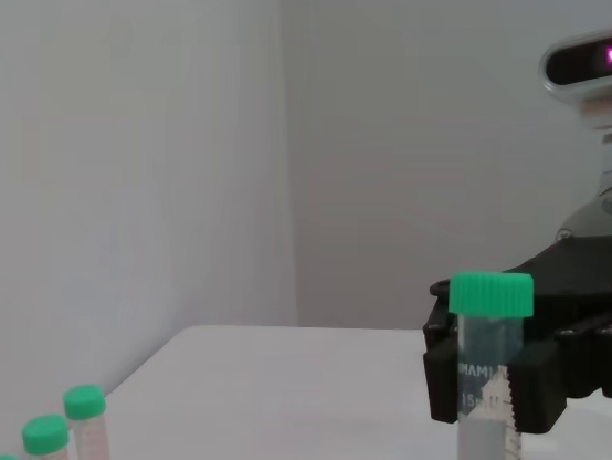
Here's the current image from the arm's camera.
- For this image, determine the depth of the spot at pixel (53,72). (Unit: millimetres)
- 542 millimetres
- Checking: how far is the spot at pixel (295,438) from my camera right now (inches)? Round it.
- 20 inches
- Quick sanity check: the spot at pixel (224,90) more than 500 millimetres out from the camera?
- yes
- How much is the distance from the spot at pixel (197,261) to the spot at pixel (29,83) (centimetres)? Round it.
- 31 centimetres
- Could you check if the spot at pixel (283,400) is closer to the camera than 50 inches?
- yes
